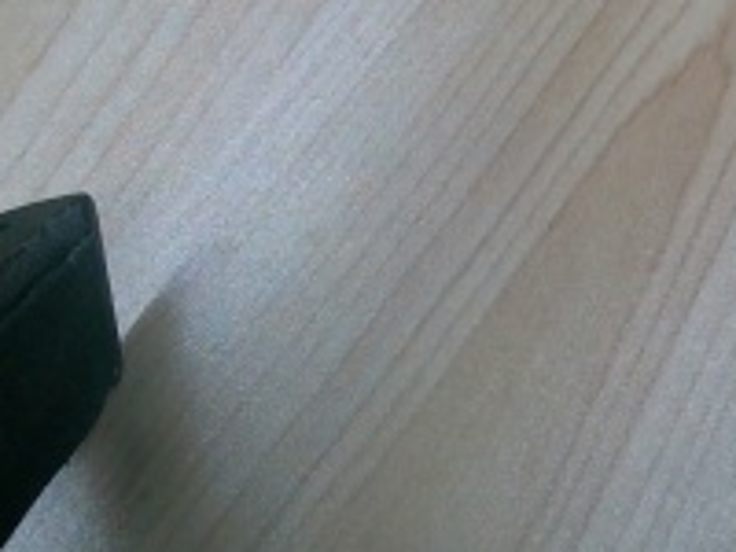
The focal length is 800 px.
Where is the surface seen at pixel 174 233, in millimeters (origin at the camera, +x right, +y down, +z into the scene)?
(-24, -6, 105)

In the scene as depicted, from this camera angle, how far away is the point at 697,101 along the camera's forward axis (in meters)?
0.107

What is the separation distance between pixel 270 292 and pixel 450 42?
0.146 feet

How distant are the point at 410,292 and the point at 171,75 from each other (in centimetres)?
4.7

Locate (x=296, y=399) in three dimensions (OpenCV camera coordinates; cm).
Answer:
(-0.8, 1.5, 9.7)

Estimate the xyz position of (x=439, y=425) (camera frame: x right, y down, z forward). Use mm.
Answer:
(9, 17, 94)

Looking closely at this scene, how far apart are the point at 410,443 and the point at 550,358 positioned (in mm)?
20

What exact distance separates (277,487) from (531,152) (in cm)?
5.3

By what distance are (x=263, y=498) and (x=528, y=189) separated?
5.0 centimetres

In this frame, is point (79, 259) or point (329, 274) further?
point (329, 274)

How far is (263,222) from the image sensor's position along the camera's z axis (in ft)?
0.344

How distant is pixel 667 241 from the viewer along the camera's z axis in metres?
0.100

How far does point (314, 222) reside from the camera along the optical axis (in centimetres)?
10.4

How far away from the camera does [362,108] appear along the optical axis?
0.360 ft

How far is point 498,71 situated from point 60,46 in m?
0.063

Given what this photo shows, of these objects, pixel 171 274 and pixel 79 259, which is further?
pixel 171 274

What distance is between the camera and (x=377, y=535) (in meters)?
0.091

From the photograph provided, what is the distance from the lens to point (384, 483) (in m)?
0.093

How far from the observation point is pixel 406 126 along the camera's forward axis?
0.108 metres

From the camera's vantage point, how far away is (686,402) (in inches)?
3.64
